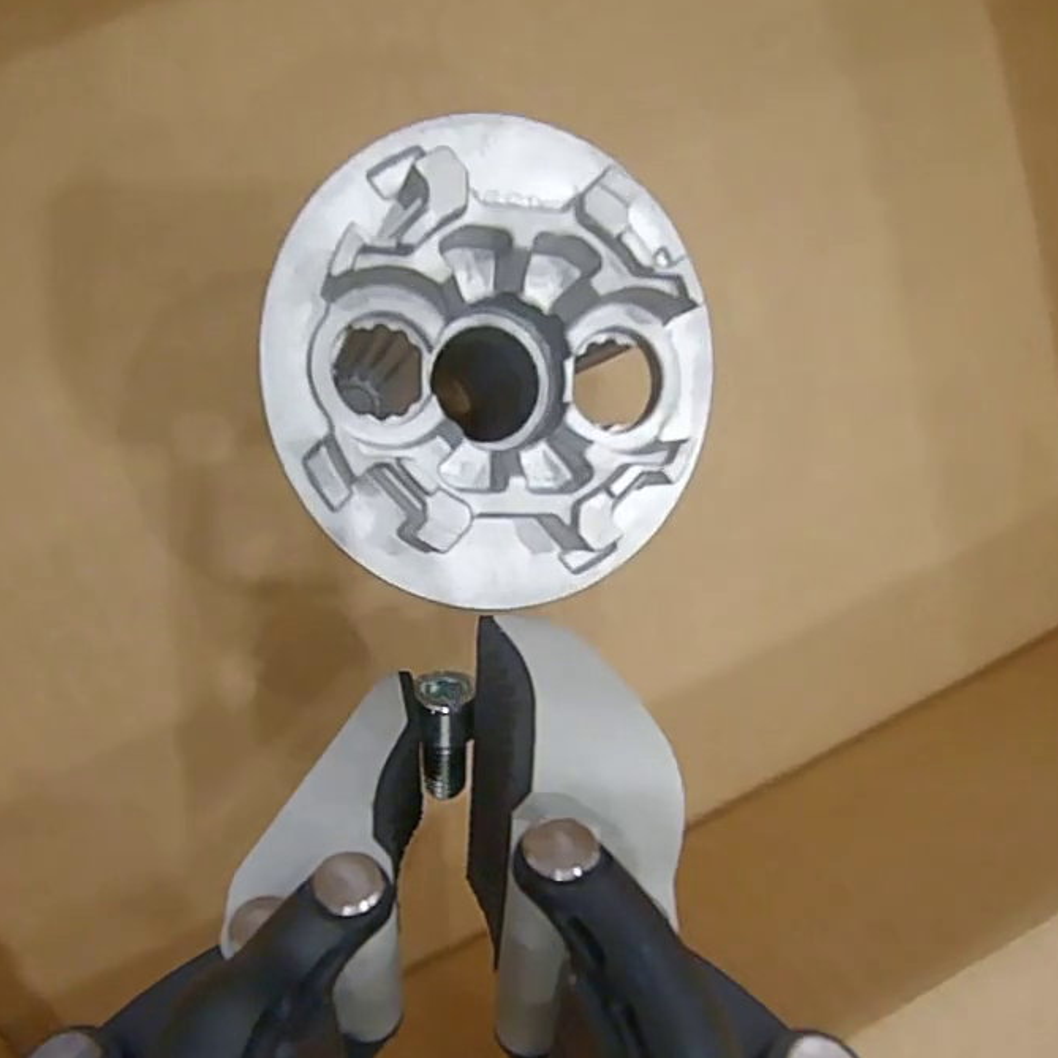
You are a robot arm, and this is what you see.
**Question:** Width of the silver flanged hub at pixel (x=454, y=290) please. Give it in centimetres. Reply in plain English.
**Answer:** To fit around the silver flanged hub at pixel (x=454, y=290), the fingers should spread 5.8 cm.

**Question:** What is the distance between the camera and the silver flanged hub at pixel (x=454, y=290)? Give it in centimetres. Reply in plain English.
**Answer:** The silver flanged hub at pixel (x=454, y=290) appears at a camera distance of 9.1 cm.

